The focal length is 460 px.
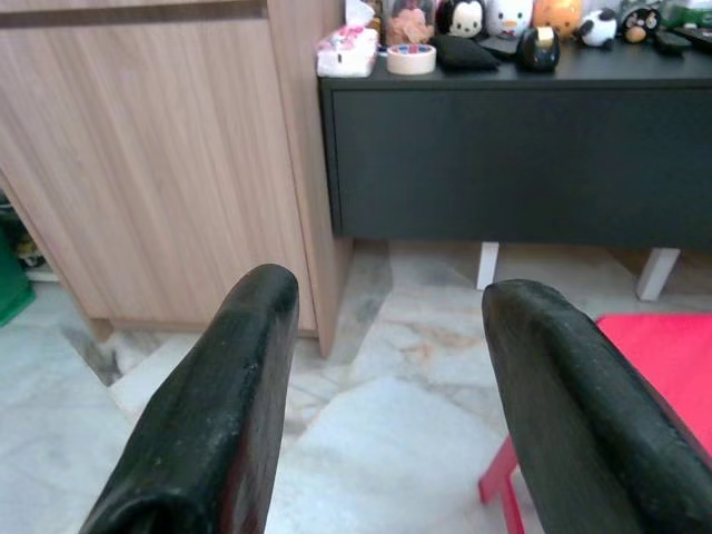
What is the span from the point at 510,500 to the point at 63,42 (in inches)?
36.52

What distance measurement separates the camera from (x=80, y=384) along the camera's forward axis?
98.1 centimetres

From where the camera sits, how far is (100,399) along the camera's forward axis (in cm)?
94.8

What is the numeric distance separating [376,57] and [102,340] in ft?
2.957

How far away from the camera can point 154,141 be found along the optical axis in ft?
2.434

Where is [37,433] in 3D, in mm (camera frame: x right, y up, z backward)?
(-651, -338, -895)

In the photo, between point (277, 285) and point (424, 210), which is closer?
point (277, 285)

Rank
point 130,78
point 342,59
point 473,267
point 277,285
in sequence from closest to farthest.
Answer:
1. point 277,285
2. point 130,78
3. point 342,59
4. point 473,267

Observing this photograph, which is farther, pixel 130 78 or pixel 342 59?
pixel 342 59

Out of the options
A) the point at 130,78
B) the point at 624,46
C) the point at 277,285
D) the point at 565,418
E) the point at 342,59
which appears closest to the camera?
the point at 565,418

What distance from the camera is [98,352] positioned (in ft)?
3.456

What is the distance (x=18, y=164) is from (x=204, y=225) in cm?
34.1

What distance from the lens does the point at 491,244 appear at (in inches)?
43.00

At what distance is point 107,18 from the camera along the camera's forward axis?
628 millimetres

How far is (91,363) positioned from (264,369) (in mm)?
1154

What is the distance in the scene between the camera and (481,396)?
93.1 centimetres

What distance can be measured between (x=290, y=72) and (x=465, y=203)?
43.8 centimetres

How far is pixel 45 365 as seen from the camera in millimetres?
1027

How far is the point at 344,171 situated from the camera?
0.918m

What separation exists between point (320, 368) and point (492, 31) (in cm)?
85.0

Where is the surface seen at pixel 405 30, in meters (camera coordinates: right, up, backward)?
(0.090, 0.488, -0.939)

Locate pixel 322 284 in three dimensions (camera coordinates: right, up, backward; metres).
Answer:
(-0.081, -0.040, -0.919)

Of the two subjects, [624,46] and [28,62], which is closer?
[28,62]
